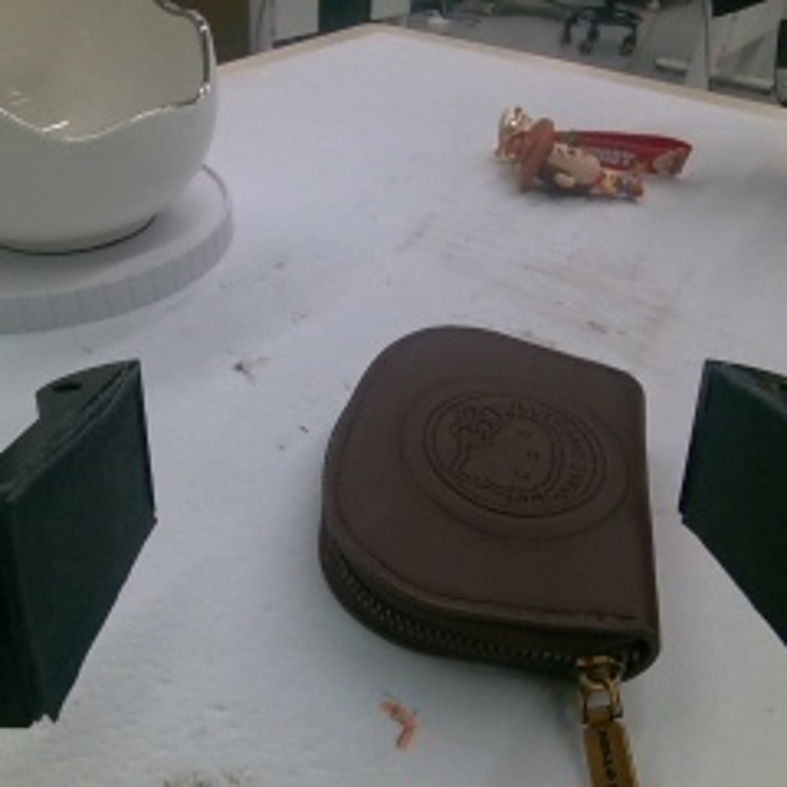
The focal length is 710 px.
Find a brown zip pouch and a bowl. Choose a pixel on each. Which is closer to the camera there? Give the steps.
Brown zip pouch: pixel (486, 532), depth ≈ 17.1 cm
Bowl: pixel (60, 90), depth ≈ 32.8 cm
Comparison: 17.1 < 32.8
Closer: brown zip pouch
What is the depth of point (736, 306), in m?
0.316
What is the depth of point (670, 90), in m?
0.595
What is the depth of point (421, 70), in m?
0.587
